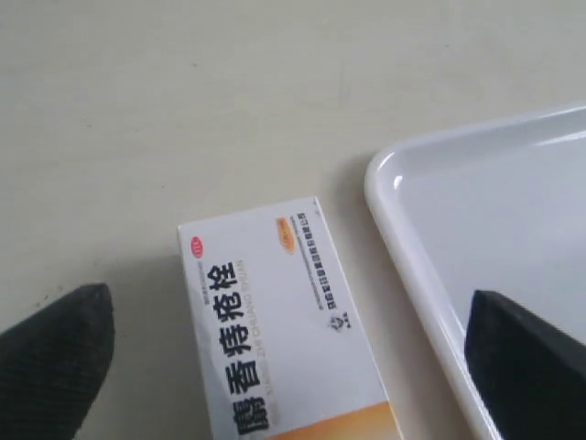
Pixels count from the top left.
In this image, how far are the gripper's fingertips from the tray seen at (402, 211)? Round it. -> ~12 centimetres.
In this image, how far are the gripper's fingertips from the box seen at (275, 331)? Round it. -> ~3 centimetres.
